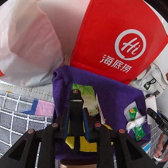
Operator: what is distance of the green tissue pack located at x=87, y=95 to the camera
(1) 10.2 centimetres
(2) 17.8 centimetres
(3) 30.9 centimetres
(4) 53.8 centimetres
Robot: (2) 17.8 centimetres
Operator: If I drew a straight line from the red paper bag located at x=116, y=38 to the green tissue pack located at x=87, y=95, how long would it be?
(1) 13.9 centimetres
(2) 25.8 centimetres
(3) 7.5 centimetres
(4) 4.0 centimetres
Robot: (1) 13.9 centimetres
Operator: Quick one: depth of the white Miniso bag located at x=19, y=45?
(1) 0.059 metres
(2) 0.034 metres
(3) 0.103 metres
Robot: (1) 0.059 metres
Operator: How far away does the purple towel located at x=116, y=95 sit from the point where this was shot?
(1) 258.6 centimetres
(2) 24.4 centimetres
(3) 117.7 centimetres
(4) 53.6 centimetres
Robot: (2) 24.4 centimetres
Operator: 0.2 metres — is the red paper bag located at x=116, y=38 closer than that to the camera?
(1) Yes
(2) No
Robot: (1) Yes
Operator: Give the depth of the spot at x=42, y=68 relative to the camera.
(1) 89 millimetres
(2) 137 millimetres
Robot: (2) 137 millimetres
